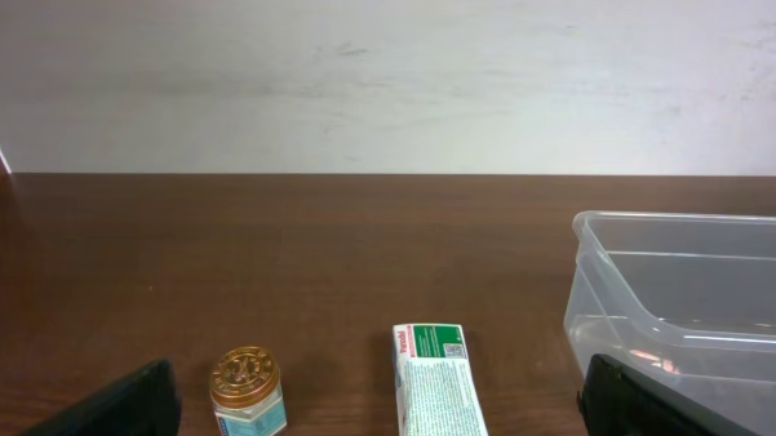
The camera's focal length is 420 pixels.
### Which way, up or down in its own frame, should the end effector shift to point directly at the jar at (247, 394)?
Down

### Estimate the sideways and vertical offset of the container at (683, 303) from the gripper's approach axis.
24.7cm right, then 13.2cm down

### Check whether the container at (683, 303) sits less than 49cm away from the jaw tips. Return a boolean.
True

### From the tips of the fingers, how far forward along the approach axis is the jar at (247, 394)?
Approximately 10.1cm

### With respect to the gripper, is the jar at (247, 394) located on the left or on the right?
Left

